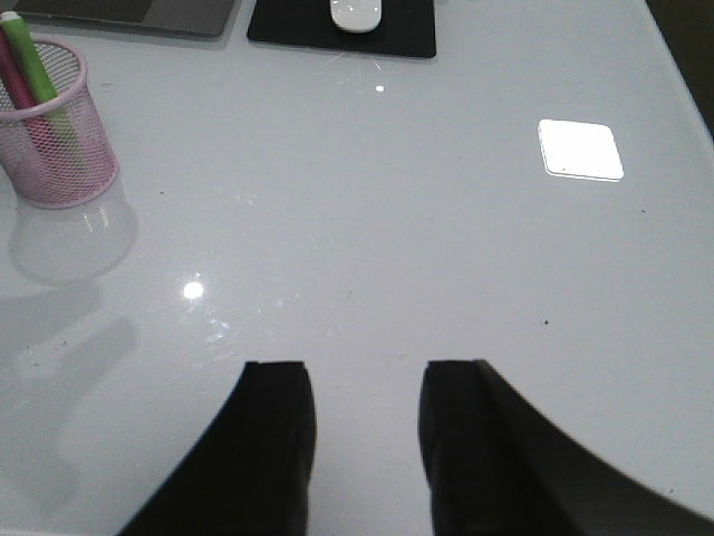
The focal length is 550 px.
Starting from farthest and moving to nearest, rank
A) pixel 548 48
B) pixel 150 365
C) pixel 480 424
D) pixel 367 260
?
pixel 548 48 > pixel 367 260 > pixel 150 365 > pixel 480 424

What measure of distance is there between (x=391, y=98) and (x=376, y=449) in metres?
0.349

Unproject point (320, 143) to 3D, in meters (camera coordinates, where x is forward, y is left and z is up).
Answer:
(0.510, 0.031, 0.104)

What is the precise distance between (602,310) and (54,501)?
39.1cm

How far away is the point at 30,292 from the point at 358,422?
0.827 feet

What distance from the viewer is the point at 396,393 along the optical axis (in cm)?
37.2

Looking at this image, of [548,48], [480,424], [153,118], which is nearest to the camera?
[480,424]

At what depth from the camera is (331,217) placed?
0.459m

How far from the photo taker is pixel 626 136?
0.546 m

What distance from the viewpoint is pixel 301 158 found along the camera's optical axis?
19.59 inches

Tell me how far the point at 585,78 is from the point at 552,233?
0.764ft

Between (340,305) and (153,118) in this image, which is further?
(153,118)

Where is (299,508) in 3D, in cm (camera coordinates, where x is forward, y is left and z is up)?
(8.5, 0.8, -3.9)

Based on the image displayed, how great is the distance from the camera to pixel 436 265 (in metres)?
0.438

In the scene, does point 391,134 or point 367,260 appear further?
point 391,134

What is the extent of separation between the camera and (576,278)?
440 mm

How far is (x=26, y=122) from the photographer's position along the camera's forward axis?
375mm

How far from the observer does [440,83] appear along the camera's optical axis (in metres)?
0.576

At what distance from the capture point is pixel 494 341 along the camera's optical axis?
0.401m

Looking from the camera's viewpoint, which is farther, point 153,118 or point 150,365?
point 153,118

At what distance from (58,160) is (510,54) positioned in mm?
469

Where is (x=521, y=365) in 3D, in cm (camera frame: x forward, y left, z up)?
(39.1, -11.9, -7.8)

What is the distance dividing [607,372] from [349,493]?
0.660ft
